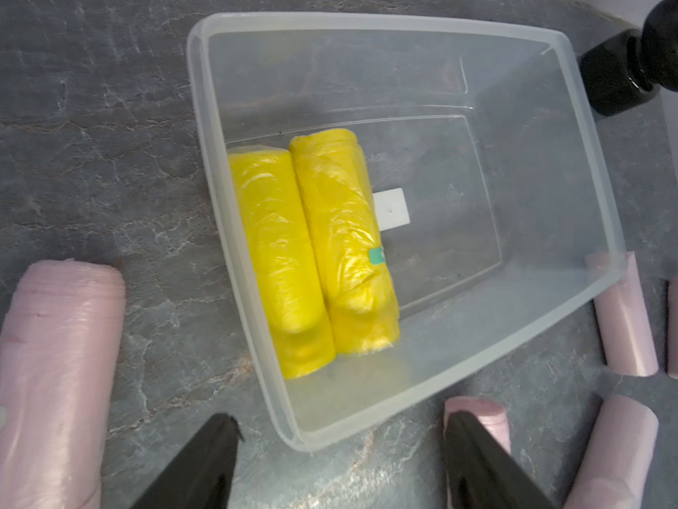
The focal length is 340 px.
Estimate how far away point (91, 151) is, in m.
0.208
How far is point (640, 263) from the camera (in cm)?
46.4
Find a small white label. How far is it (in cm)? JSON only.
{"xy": [390, 207], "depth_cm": 29.3}
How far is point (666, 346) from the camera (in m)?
0.463
